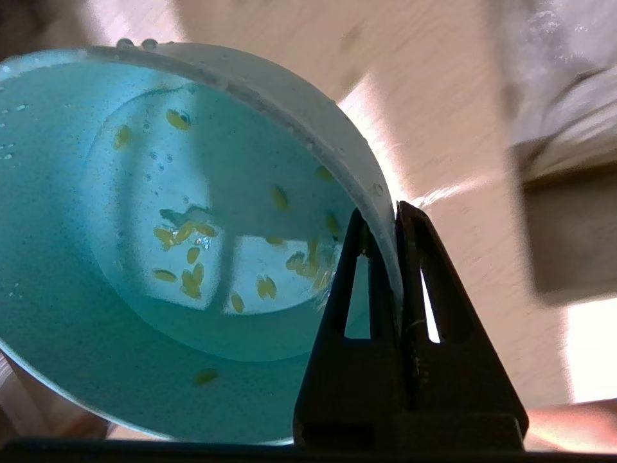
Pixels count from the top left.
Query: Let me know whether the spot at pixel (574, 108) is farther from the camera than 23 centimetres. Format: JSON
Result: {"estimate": true}
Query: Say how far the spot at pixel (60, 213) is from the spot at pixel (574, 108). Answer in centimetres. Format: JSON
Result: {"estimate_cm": 46.9}
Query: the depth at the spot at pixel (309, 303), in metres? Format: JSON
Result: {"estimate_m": 0.164}
